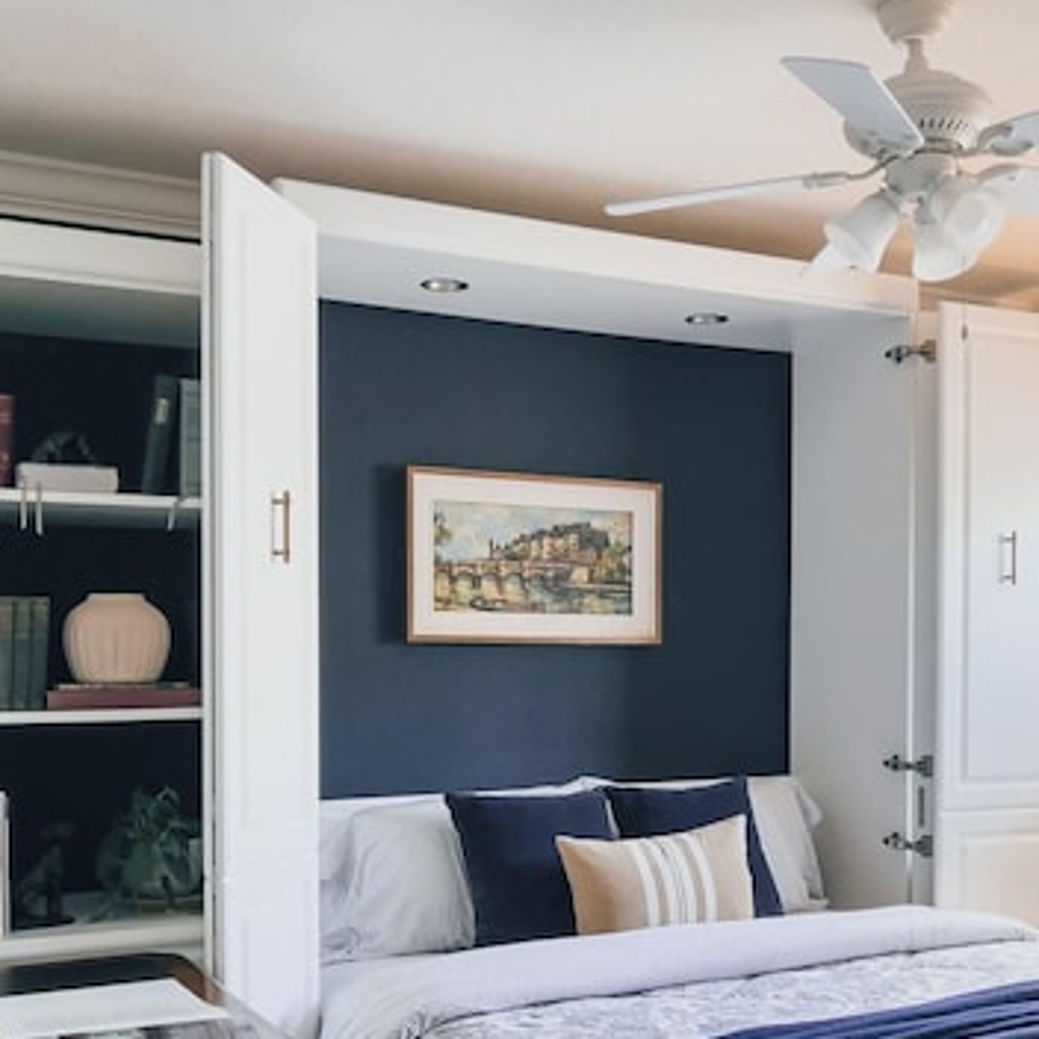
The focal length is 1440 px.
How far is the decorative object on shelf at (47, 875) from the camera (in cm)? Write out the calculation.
Endpoints: (45, 825), (41, 928)
True size ≈ 22.9 cm
Size in the image = √((45 - 41)² + (928 - 825)²) = 103 px
Distance = focal length · true size / size in the image = 1440 · 22.9 / 103 = 320.2 cm
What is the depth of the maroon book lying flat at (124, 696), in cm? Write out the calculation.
Endpoints: (46, 697), (201, 695)
True size ≈ 34.0 cm
Size in the image = √((201 - 46)² + (697 - 695)²) = 155 px
Distance = focal length · true size / size in the image = 1440 · 34.0 / 155 = 315.9 cm
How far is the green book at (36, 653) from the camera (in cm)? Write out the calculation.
Endpoints: (38, 597), (35, 709)
True size ≈ 24.6 cm
Size in the image = √((38 - 35)² + (709 - 597)²) = 112 px
Distance = focal length · true size / size in the image = 1440 · 24.6 / 112 = 316.3 cm
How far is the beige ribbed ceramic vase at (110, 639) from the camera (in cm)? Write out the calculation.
Endpoints: (61, 638), (172, 638)
True size ≈ 24.6 cm
Size in the image = 172 - 61 = 111 px
Distance = focal length · true size / size in the image = 1440 · 24.6 / 111 = 319.1 cm
